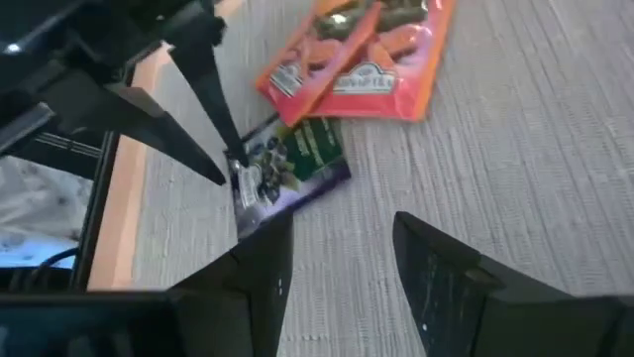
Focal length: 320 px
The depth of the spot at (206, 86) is 7 inches.
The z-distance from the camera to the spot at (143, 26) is 6 inches.
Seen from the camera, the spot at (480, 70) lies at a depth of 5 inches.
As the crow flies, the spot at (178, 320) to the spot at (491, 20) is 6 inches.
